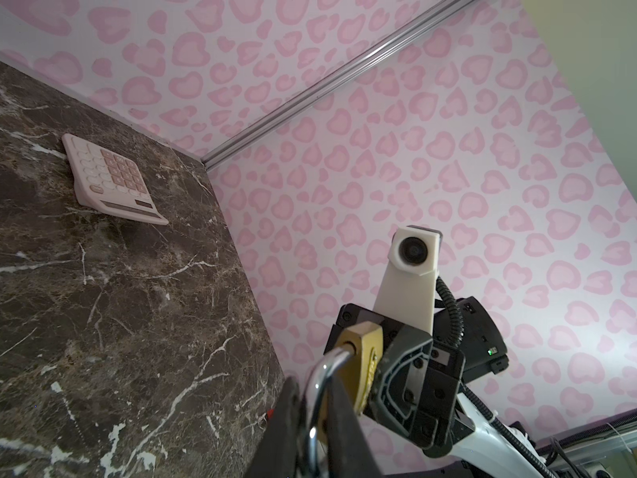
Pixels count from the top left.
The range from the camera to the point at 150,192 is 20.2 inches.
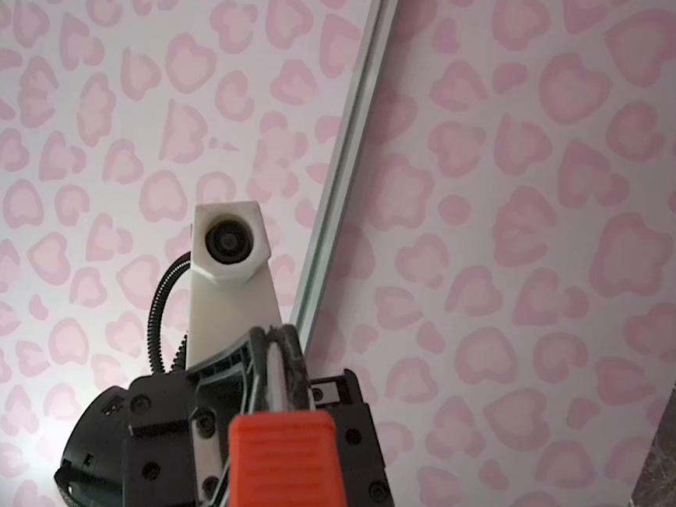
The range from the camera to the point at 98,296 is 28.6 inches.
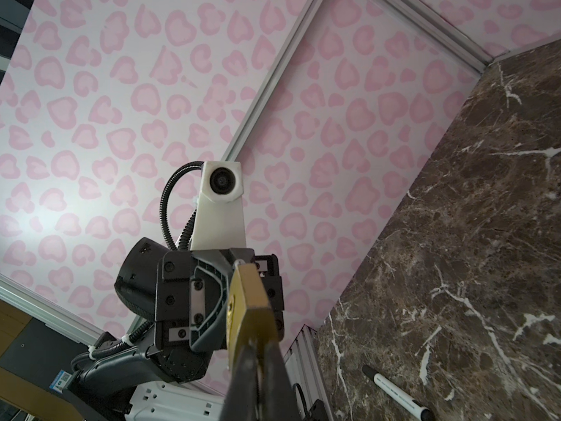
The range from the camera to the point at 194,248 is 9.6 inches.
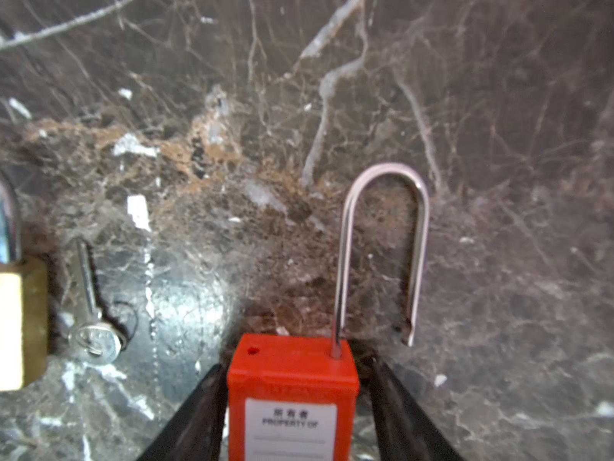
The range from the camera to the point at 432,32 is 3.0 inches.
